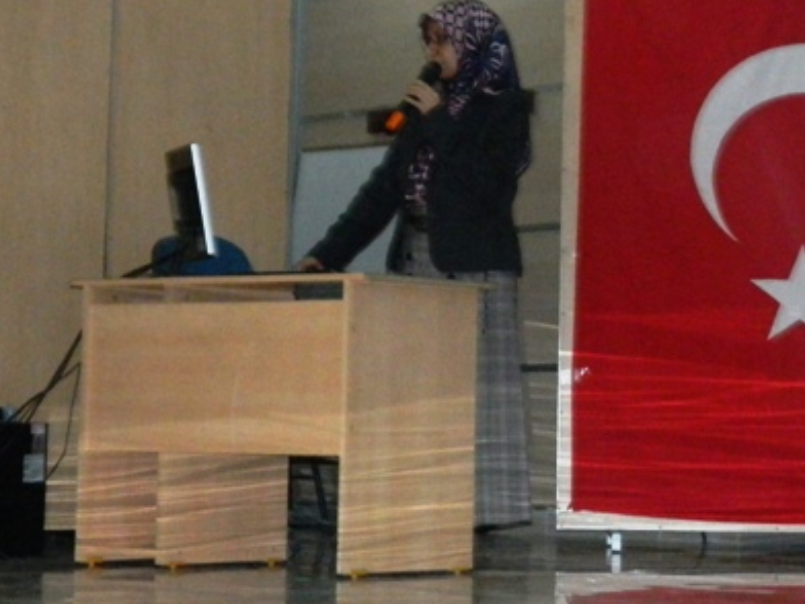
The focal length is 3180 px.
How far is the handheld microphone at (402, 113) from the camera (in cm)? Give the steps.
Opposite edges: (439, 65), (388, 133)
Actual size across the view: about 24.3 cm
Size in pixels = sqrt((439 - 388)^2 + (133 - 65)^2) = 85 px
Depth = focal length * actual size / size in pixels = 3180 * 24.3 / 85 = 909.1 cm
